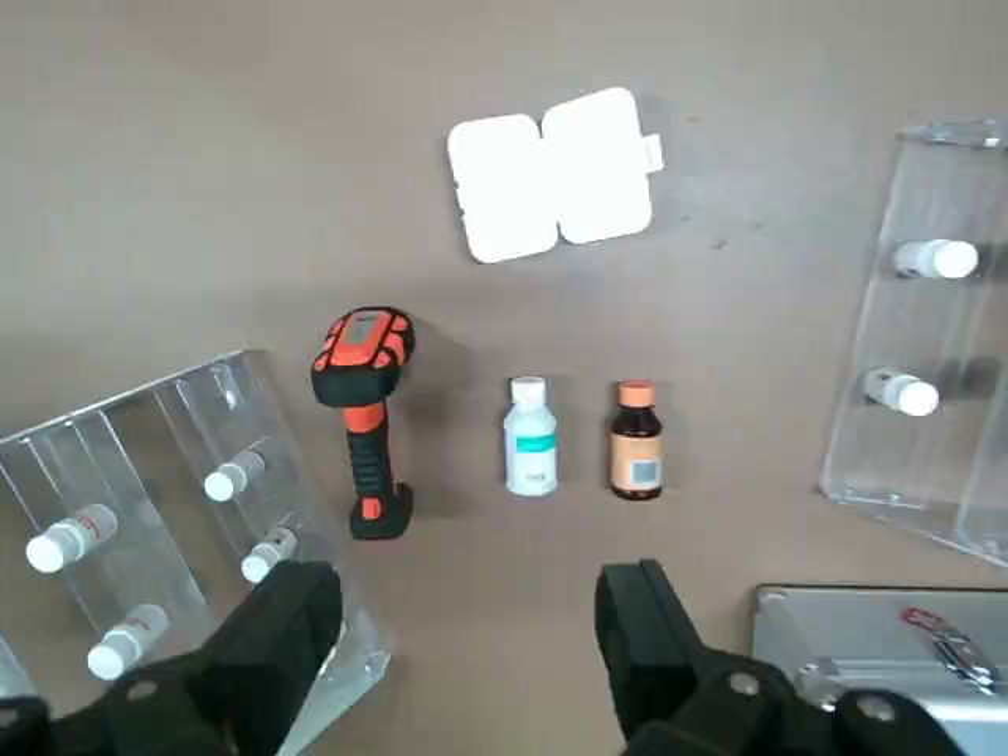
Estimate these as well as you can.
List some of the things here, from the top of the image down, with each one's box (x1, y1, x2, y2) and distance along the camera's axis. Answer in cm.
- small white vial: [893, 239, 980, 280], 45.2 cm
- orange black power drill: [312, 307, 416, 540], 46.0 cm
- small white vial: [863, 369, 940, 417], 47.3 cm
- white plastic bottle: [504, 376, 558, 496], 52.1 cm
- brown medicine bottle: [611, 381, 663, 501], 51.8 cm
- small white vial: [203, 449, 266, 502], 54.1 cm
- small white vial: [25, 504, 118, 573], 47.0 cm
- small white vial: [241, 528, 298, 584], 58.5 cm
- silver metal case: [751, 586, 1008, 756], 47.5 cm
- small white vial: [87, 605, 169, 680], 48.5 cm

